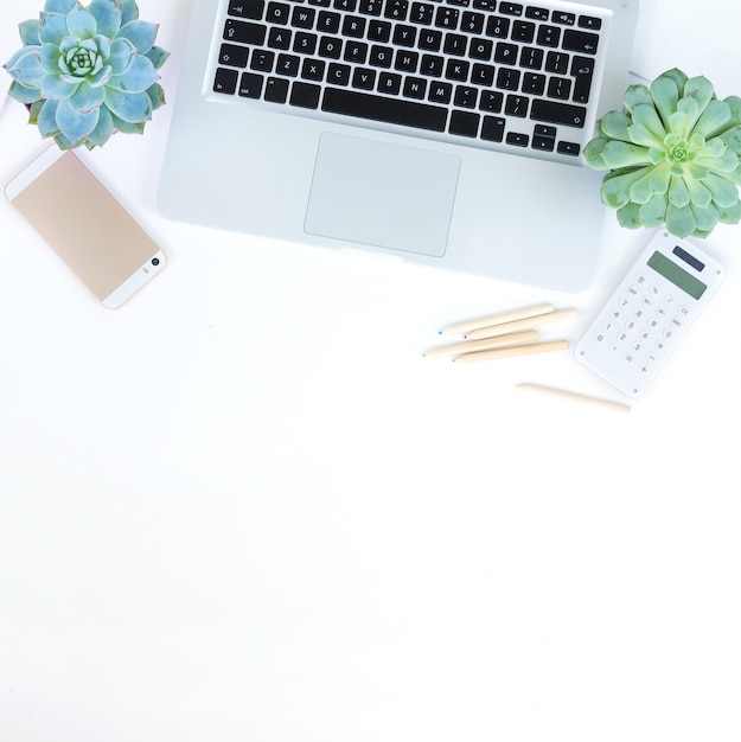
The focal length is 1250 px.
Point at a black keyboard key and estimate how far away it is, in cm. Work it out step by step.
Position in the image: (384, 109)
Edge pixels: (324, 98), (446, 120)
Span in pixels = √((446 − 324)² + (120 − 98)²) = 124 px
Actual span ≈ 9.1 cm
Depth = focal length × actual span ÷ span in pixels = 1250 × 9.1 ÷ 124 = 91.7 cm
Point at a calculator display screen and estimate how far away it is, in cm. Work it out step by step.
Position in the image: (677, 275)
Edge pixels: (651, 256), (703, 293)
Span in pixels = √((703 − 651)² + (293 − 256)²) = 64 px
Actual span ≈ 4.8 cm
Depth = focal length × actual span ÷ span in pixels = 1250 × 4.8 ÷ 64 = 93.8 cm
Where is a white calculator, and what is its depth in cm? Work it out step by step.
Position in the image: (649, 313)
Edge pixels: (604, 378), (696, 247)
Span in pixels = √((696 − 604)² + (378 − 247)²) = 160 px
Actual span ≈ 12.1 cm
Depth = focal length × actual span ÷ span in pixels = 1250 × 12.1 ÷ 160 = 94.5 cm
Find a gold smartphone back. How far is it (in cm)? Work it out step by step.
Position in the image: (87, 226)
Edge pixels: (30, 166), (141, 285)
Span in pixels = √((141 − 30)² + (285 − 166)²) = 163 px
Actual span ≈ 12.3 cm
Depth = focal length × actual span ÷ span in pixels = 1250 × 12.3 ÷ 163 = 94.3 cm
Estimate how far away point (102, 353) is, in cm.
94.9
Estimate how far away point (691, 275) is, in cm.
94.1
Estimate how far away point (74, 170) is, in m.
0.942
